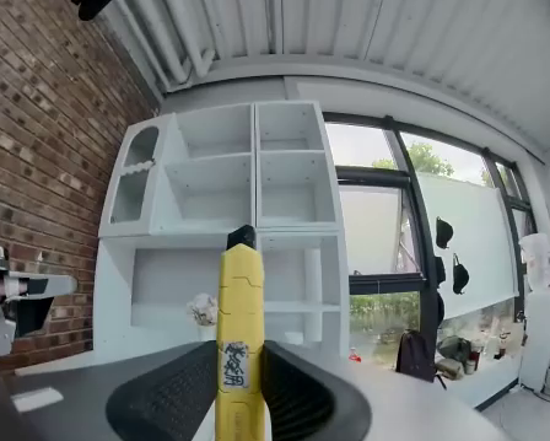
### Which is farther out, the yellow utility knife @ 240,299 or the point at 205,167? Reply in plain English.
Ranking the yellow utility knife @ 240,299 and the point at 205,167 by depth, the farther comes out as the point at 205,167.

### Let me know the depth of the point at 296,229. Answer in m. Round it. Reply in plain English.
In camera coordinates, the point at 296,229 has a depth of 0.62 m.

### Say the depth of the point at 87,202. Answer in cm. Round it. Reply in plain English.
The z-distance from the camera to the point at 87,202 is 64 cm.

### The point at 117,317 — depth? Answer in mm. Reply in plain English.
The camera is separated from the point at 117,317 by 605 mm.

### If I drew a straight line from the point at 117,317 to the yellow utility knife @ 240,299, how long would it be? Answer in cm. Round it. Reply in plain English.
The real-world distance between the point at 117,317 and the yellow utility knife @ 240,299 is approximately 96 cm.

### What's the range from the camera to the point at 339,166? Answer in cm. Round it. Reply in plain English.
The estimated depth of the point at 339,166 from the camera is 146 cm.

